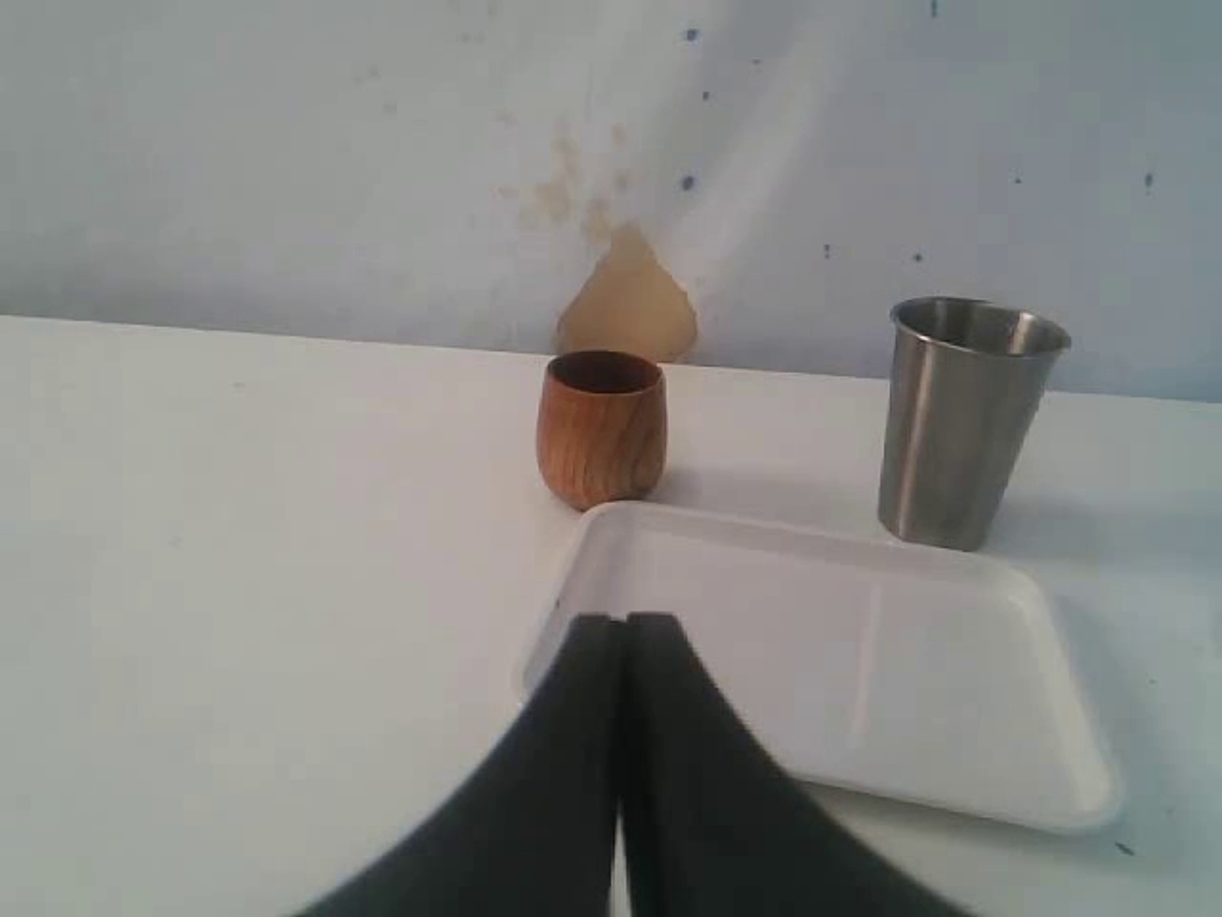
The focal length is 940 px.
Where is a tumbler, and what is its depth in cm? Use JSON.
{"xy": [965, 421], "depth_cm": 45.2}
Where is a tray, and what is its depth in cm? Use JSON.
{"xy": [841, 765], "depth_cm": 35.9}
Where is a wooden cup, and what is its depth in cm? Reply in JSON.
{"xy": [604, 428], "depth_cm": 48.9}
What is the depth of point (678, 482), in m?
0.569
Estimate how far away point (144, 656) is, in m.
0.405
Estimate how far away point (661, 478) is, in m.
0.543
